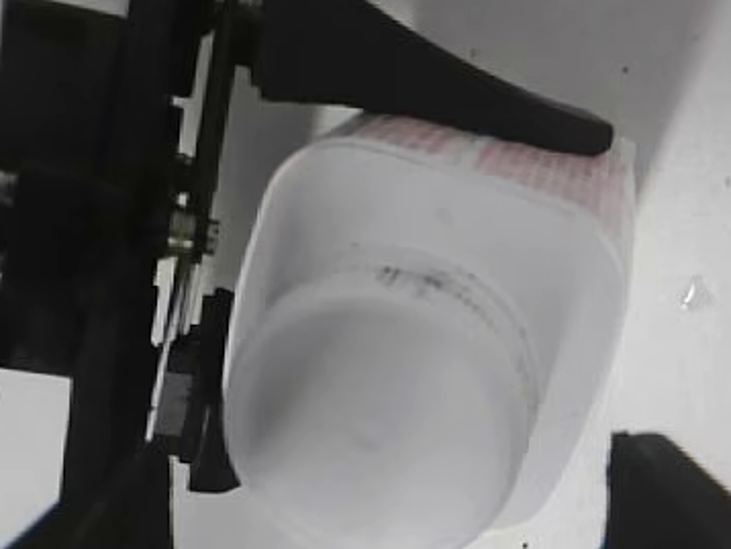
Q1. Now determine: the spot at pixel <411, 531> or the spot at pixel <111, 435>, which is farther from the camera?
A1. spot at pixel <111, 435>

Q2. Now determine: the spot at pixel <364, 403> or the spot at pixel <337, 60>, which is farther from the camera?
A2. spot at pixel <337, 60>

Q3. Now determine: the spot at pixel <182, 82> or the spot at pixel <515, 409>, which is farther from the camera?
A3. spot at pixel <182, 82>

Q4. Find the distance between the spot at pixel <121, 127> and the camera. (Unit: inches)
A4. 5.9

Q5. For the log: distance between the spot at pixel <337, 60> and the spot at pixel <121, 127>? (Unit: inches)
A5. 1.4

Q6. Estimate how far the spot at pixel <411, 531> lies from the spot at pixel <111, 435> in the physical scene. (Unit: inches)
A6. 3.1

